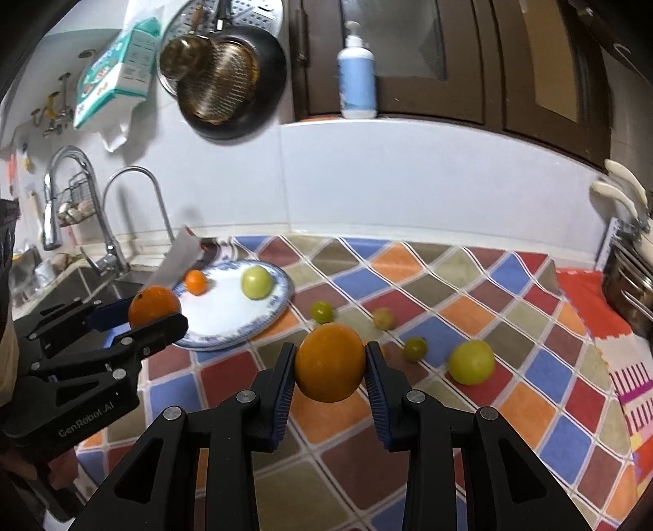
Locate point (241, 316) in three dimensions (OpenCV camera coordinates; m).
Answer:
(-0.123, 0.050, 0.331)

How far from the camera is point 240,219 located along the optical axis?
474mm

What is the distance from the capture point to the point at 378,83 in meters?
0.343

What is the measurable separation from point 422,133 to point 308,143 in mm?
185

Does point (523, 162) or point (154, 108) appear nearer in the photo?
point (523, 162)

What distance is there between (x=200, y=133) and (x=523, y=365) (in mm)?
625

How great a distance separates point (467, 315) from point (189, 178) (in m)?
0.569

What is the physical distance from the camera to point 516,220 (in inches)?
14.30

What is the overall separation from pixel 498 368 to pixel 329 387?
24.5 cm

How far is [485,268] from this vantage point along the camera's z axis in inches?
14.95

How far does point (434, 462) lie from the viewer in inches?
1.77

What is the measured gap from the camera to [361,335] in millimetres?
299

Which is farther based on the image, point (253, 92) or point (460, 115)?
point (460, 115)

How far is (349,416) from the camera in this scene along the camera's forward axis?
21.1 cm

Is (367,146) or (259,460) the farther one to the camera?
(367,146)

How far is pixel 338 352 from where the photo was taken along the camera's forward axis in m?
0.101

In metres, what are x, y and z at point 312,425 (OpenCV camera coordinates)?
(-0.016, 0.132, 0.205)
